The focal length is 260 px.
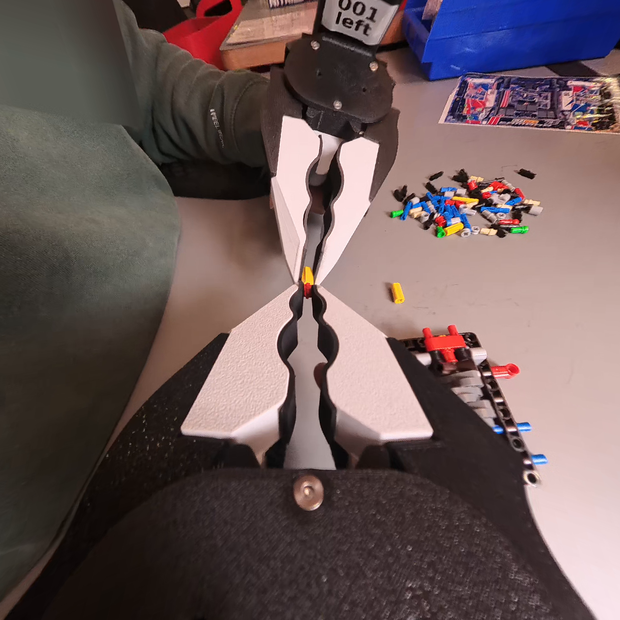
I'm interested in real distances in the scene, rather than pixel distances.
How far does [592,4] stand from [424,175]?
0.36m

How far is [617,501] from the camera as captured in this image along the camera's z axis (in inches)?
5.18

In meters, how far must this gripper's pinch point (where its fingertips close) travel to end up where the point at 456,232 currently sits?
0.18

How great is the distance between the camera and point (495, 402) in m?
0.15

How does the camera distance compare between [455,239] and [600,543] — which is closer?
[600,543]

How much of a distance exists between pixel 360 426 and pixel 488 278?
0.676 feet

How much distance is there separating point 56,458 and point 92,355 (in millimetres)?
60

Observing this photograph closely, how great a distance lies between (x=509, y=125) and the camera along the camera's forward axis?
1.095 ft

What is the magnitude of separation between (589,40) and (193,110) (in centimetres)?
58.1

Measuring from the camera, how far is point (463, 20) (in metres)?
0.37

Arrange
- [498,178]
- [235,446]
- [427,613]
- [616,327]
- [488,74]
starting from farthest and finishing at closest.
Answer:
[488,74], [498,178], [616,327], [235,446], [427,613]

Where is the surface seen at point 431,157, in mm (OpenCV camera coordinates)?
(148, -185, 316)

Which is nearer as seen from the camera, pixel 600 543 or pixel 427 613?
pixel 427 613

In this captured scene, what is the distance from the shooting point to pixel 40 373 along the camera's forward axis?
147 millimetres

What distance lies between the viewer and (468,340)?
17.8 cm

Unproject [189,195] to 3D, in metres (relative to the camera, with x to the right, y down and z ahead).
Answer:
(-0.153, -0.145, 0.331)

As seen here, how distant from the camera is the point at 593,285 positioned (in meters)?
0.20

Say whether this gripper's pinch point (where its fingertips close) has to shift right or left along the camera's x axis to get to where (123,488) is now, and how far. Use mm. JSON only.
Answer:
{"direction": "left", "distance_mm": 38}

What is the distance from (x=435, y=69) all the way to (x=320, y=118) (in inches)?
16.10

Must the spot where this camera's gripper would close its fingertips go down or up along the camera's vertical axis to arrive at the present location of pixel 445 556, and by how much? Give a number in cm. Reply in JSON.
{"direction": "down", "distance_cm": 5.4}

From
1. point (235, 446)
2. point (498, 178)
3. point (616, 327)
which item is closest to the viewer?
point (235, 446)

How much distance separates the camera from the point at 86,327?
17.4cm

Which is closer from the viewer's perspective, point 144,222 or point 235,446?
point 235,446

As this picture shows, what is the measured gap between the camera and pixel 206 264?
0.26 m

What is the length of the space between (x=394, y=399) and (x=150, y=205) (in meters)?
0.29

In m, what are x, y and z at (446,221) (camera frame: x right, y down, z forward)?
(0.129, -0.084, 0.246)

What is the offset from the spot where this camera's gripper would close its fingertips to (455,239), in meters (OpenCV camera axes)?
(0.134, -0.051, 0.088)
